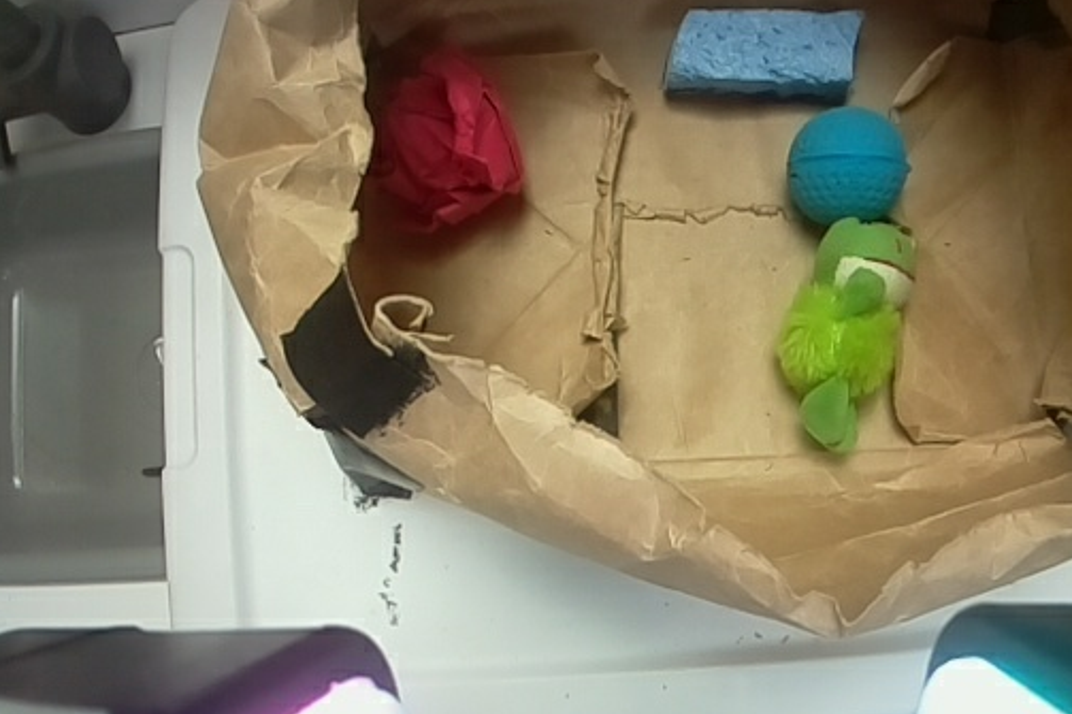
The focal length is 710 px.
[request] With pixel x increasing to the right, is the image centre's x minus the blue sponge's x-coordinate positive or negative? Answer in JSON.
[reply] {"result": "negative"}
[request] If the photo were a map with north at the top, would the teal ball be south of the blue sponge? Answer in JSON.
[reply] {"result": "yes"}
